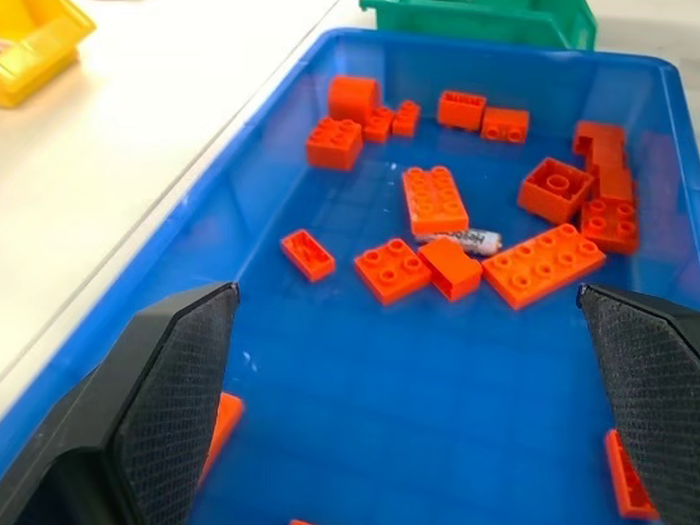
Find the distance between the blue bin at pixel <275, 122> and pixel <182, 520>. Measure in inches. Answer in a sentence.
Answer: Pixel <182, 520> lies at a distance from the blue bin at pixel <275, 122> of about 9.7 inches.
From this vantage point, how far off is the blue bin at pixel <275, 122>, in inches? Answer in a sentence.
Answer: The distance between the lens and the blue bin at pixel <275, 122> is 11.3 inches.
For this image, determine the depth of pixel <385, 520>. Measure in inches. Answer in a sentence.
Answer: Pixel <385, 520> lies at roughly 7.3 inches from the camera.
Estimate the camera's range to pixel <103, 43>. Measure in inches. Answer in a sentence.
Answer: The distance from the camera to pixel <103, 43> comes out to 20.0 inches.
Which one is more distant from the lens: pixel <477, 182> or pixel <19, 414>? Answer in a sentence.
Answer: Depth comparison of pixel <477, 182> and pixel <19, 414>: the farther is pixel <477, 182>.
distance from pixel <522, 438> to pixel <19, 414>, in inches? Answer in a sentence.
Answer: Between pixel <522, 438> and pixel <19, 414>, the distance is 7.3 inches.
